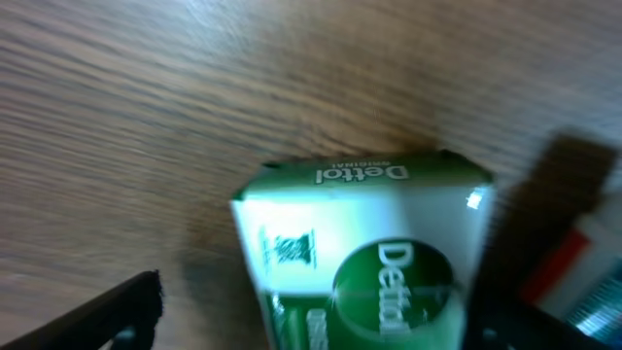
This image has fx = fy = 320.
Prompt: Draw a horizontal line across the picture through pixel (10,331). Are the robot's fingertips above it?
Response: yes

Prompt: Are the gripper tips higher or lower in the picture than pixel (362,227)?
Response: lower

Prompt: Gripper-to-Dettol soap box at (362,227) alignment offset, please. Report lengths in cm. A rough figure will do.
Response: 1 cm right / 3 cm up

